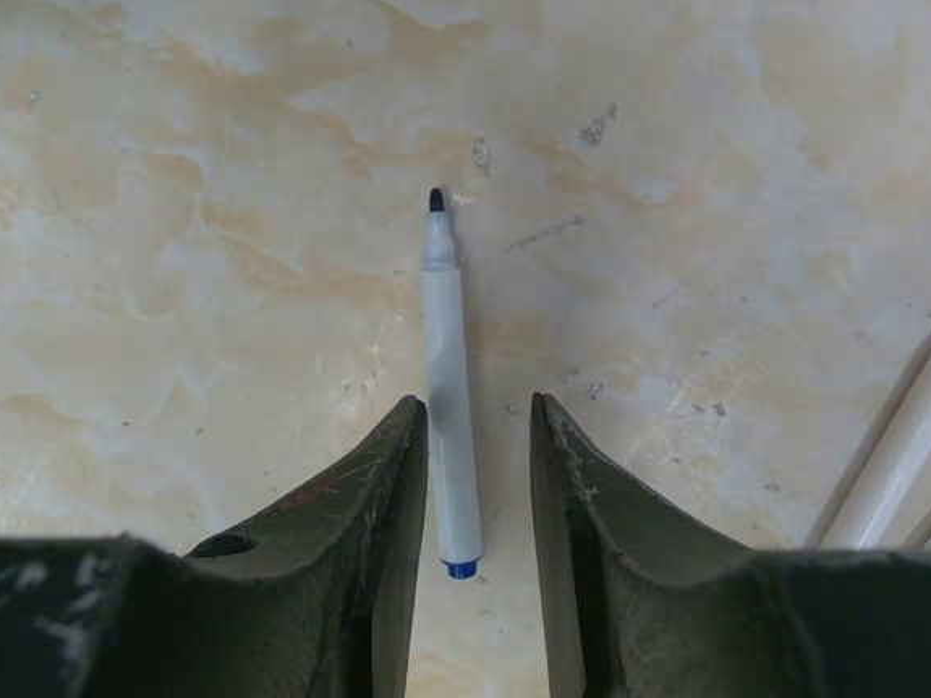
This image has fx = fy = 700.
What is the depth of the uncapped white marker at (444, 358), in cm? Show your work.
True size ≈ 9.1 cm
Opposite edges: (431, 192), (463, 579)
Apparent size = √((463 - 431)² + (579 - 192)²) = 388 px
Distance = focal length × true size / apparent size = 700 × 9.1 / 388 = 16.4 cm
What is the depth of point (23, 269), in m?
0.16
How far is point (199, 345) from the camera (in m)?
0.16
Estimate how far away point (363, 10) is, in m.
0.15
